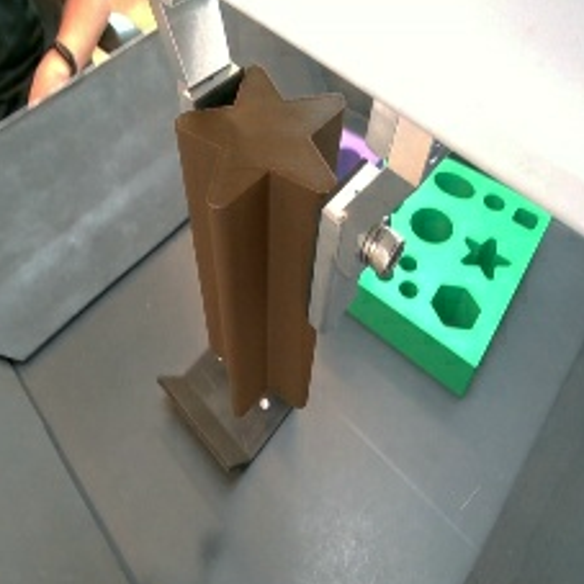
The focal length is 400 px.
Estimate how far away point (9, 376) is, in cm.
50.3
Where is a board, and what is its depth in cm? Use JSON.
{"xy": [448, 276], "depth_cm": 47.0}
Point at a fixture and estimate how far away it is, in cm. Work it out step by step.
Location: (222, 415)
Edges: (194, 362), (262, 446)
Span in the image = √((262 − 194)² + (446 − 362)²) = 108 px
Actual span ≈ 11.8 cm
Distance = focal length × actual span / span in the image = 400 × 11.8 / 108 = 43.7 cm
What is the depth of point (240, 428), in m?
0.452
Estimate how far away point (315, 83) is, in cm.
75.2
